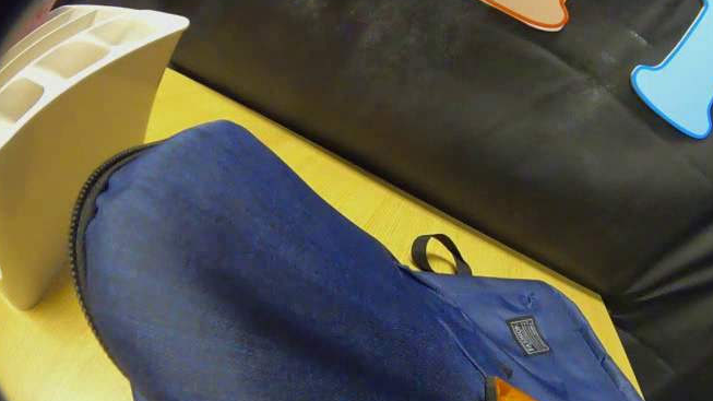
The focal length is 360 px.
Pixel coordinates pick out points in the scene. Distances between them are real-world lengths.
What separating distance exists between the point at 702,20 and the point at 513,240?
1.811 ft

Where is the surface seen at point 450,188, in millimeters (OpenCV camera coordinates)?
(146, -22, 535)

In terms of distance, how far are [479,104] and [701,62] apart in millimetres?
373

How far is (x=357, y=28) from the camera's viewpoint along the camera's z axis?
46.8cm

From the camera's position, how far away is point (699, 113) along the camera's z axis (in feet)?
1.082

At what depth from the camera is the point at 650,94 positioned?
1.167 ft

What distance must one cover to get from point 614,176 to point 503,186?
0.590 ft

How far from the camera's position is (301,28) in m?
0.495

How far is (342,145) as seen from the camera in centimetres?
56.8

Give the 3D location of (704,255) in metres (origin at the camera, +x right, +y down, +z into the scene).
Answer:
(0.644, 0.105, 0.408)

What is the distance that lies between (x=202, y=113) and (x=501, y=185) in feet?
1.674

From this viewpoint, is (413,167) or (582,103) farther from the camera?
(413,167)

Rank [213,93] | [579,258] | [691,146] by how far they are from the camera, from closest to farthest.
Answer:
[691,146], [579,258], [213,93]

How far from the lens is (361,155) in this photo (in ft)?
1.852

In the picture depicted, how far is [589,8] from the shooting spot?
1.113 feet

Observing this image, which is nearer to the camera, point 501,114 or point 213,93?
point 501,114

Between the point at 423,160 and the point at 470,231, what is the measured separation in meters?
0.156

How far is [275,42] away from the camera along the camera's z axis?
0.520m

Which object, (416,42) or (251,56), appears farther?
(251,56)

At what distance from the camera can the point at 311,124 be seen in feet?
1.864

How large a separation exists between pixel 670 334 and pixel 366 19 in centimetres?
95.9

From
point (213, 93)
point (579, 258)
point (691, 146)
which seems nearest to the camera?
point (691, 146)

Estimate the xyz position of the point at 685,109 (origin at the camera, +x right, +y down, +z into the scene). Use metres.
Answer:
(0.471, -0.182, 0.339)
